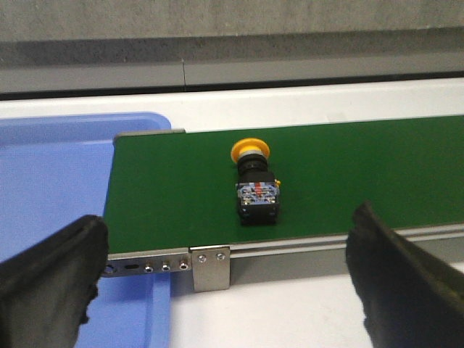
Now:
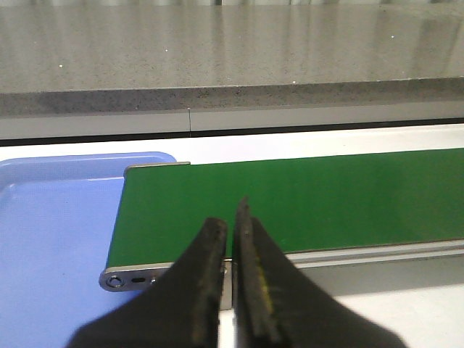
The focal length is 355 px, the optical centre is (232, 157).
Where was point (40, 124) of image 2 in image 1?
[20, 76]
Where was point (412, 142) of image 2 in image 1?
[424, 98]
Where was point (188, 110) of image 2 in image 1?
[182, 62]
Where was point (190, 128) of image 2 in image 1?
[184, 82]
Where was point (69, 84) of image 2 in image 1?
[48, 31]
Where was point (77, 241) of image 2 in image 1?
[67, 213]
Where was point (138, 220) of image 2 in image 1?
[130, 199]
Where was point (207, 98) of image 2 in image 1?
[203, 48]
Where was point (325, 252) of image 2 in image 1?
[328, 237]
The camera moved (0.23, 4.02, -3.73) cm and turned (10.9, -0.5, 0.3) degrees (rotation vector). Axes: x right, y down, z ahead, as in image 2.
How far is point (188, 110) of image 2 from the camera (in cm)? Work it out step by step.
Same point in image 1: (182, 62)
Lens distortion: small
Without the rotation = (182, 62) rotated by (-10.9, 0.5, -0.3) degrees = (186, 132)
Disparity in y = 132 - 110 = 22 px
Pixels from centre = 132 - 157 = -25 px
Depth = (focal length * move down - pixels from centre * move ahead) / disparity = (355 * 4.02 - (-25) * (-3.73)) / 22 = (1427.1 - 93.25) / 22 = 1333.85 / 22 = 60.6 cm
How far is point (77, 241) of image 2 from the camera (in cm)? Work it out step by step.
Same point in image 1: (67, 213)
Lens distortion: small
Without the rotation = (67, 213) rotated by (-10.9, 0.5, -0.3) degrees = (63, 286)
Disparity in y = 286 - 241 = 45 px
Pixels from centre = 286 - 157 = 129 px
Depth = (focal length * move down - pixels from centre * move ahead) / disparity = (355 * 4.02 - 129 * (-3.73)) / 45 = (1427.1 - (-481.17)) / 45 = 1908.27 / 45 = 42.4 cm
